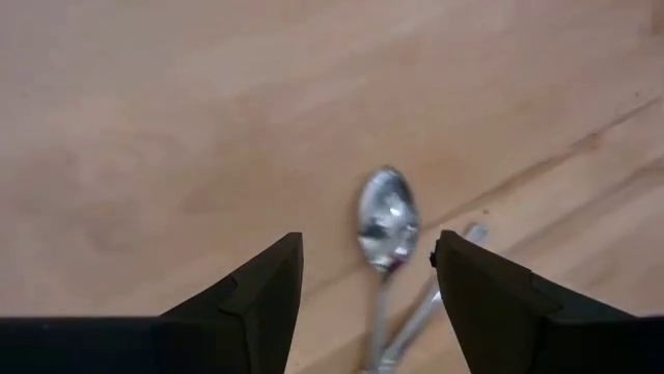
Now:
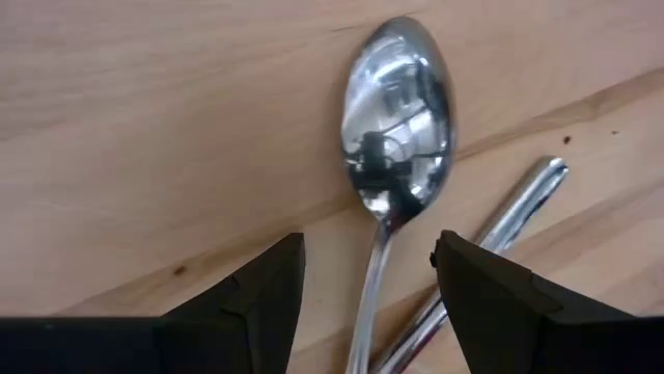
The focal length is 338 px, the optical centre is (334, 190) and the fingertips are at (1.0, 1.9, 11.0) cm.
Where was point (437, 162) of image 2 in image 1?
[410, 231]
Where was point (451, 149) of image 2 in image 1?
[417, 224]
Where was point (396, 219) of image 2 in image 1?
[390, 268]
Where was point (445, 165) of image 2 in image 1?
[415, 233]
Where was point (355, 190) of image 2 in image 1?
[363, 254]
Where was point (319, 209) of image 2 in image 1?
[342, 272]
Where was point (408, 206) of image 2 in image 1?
[396, 260]
